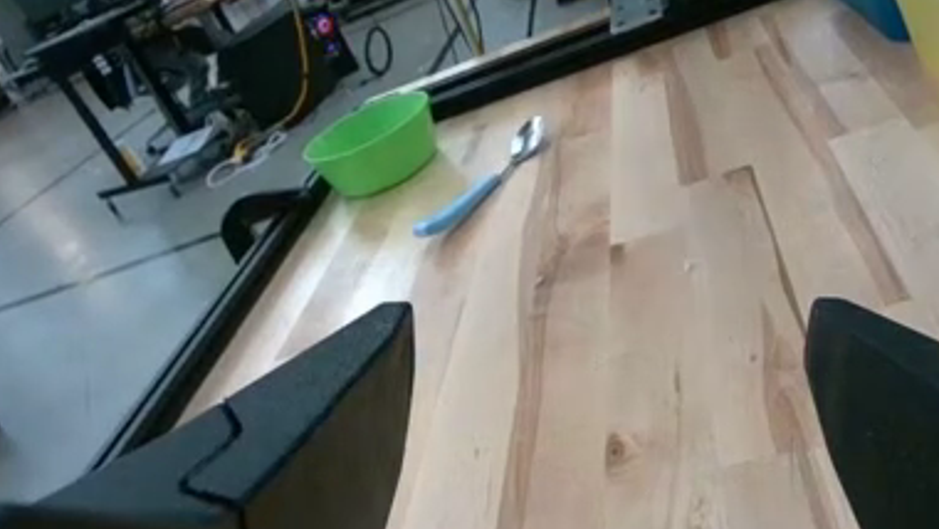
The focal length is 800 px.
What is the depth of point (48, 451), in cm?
249.5
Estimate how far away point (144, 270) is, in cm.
353.5
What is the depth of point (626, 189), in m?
0.516
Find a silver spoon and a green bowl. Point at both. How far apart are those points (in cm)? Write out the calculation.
Silver spoon: pixel (527, 137), depth ≈ 64.2 cm
Green bowl: pixel (369, 152), depth ≈ 67.9 cm
Gap in the image plane ≈ 13.5 cm
Depth gap = 67.9 - 64.2 = 3.7 cm
Total distance = sqrt(gap in the image plane^2 + depth gap^2) = sqrt(13.5^2 + 3.7^2) = 14.0 cm
